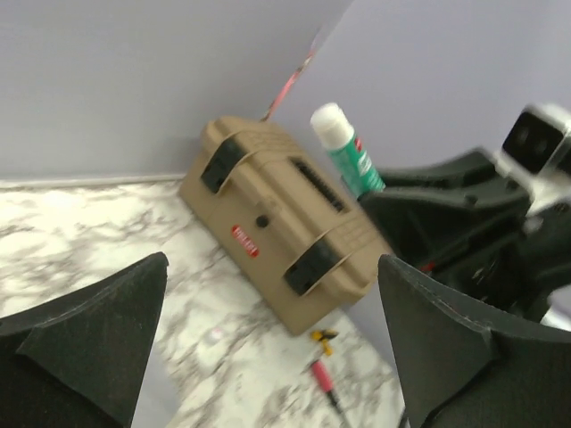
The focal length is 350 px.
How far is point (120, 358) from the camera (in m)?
0.107
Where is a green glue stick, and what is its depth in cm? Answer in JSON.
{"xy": [332, 127], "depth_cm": 18.3}
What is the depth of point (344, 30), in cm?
80.9
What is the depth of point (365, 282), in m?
0.601
